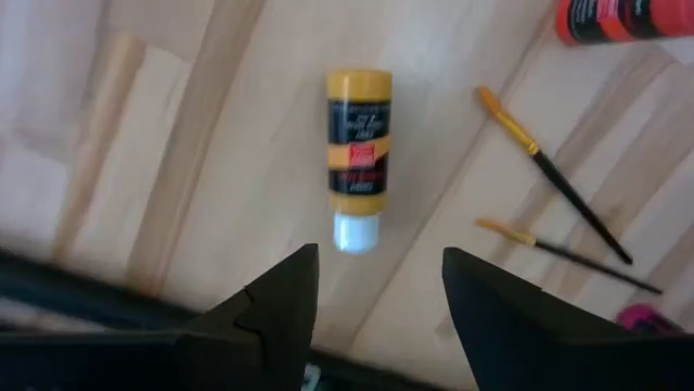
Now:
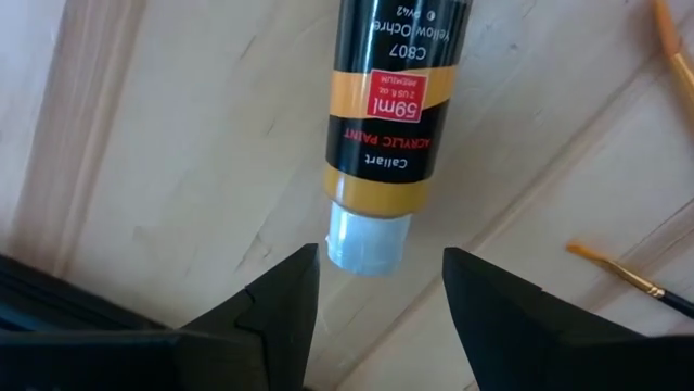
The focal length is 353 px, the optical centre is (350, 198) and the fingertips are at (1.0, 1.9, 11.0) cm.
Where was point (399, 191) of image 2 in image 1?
[371, 200]
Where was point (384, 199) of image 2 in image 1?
[364, 205]
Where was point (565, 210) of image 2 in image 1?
[468, 200]
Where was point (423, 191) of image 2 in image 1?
[385, 198]
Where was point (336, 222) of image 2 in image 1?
[338, 222]
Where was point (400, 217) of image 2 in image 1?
[374, 214]
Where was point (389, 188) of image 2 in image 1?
[366, 199]
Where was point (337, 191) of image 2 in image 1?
[338, 205]
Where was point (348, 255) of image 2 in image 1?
[348, 241]
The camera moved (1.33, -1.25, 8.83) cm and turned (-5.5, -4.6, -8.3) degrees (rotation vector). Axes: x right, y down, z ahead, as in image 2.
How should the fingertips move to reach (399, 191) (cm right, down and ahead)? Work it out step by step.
Same point in image 1: (371, 200)
Lens distortion: small
Corrected for the turn = (371, 200) rotated by (5.5, 4.6, 8.3) degrees = (402, 171)
Parallax in y = 171 - 191 = -20 px
Pixels from centre = 171 - 198 = -27 px
Depth = (focal length × move down - pixels from centre × move ahead) / parallax = (353 × (-1.25) - (-27) × 8.83) / (-20) = (-441.25 - (-238.41)) / (-20) = -202.84 / (-20) = 10.1 cm
Right of the camera = (x - centre x) × depth / focal length = (399 - 350) × 10.1 / 353 = 1.4 cm
Down from the camera = (y - centre y) × depth / focal length = (191 - 198) × 10.1 / 353 = -0.2 cm
From the fingertips = (right, down, depth) - fingertips = (1.4, -0.2, 10.1) - (1.0, 1.9, 11.0) = (0.4, -2.1, -0.9) cm
Would closing now pinch that exact spot? no
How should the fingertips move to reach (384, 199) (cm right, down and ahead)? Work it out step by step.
Same point in image 1: (364, 205)
Lens distortion: small
Corrected for the turn = (364, 205) rotated by (5.5, 4.6, 8.3) degrees = (394, 175)
Parallax in y = 175 - 199 = -24 px
Pixels from centre = 175 - 198 = -23 px
Depth = (focal length × move down - pixels from centre × move ahead) / parallax = (353 × (-1.25) - (-23) × 8.83) / (-24) = (-441.25 - (-203.09)) / (-24) = -238.16 / (-24) = 9.9 cm
Right of the camera = (x - centre x) × depth / focal length = (384 - 350) × 9.9 / 353 = 1.0 cm
Down from the camera = (y - centre y) × depth / focal length = (199 - 198) × 9.9 / 353 = 0.0 cm
From the fingertips = (right, down, depth) - fingertips = (1.0, 0.0, 9.9) - (1.0, 1.9, 11.0) = (0.0, -1.9, -1.1) cm
Would closing now pinch that exact spot? no
